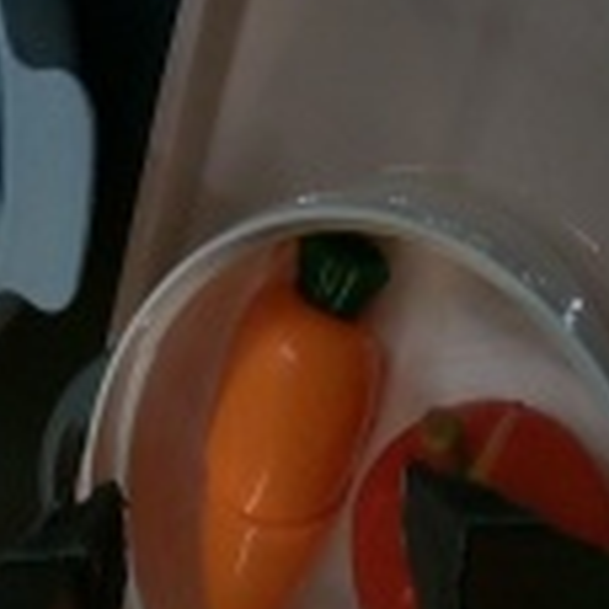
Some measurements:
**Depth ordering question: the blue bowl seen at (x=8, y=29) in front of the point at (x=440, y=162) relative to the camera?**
Yes

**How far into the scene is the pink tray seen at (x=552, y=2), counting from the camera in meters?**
0.181 metres

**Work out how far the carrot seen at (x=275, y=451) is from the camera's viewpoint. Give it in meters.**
0.188 metres

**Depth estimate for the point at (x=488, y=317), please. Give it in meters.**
0.192 metres

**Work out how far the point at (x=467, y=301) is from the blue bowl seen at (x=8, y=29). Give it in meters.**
0.107 metres

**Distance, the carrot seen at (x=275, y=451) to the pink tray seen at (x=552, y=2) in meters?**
0.091 metres

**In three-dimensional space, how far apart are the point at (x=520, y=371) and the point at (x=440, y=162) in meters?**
0.039 metres

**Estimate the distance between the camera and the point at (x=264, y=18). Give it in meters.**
0.203 metres

